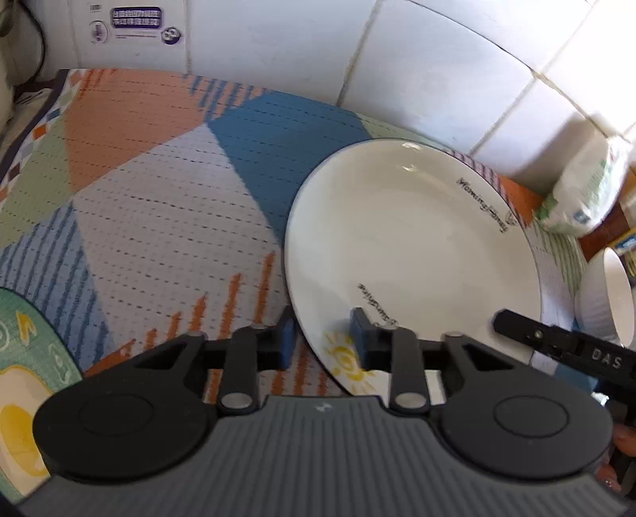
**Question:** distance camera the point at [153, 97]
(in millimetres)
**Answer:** 210 millimetres or so.

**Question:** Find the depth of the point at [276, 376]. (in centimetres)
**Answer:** Roughly 15.7 centimetres.

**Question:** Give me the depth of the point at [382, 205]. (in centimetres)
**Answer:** That's 19.9 centimetres.

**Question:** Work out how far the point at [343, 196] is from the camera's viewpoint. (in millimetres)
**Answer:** Maybe 189 millimetres.

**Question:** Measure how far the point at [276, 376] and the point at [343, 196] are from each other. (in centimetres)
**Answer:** roughly 11.8 centimetres

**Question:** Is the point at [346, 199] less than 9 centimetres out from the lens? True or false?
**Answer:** false

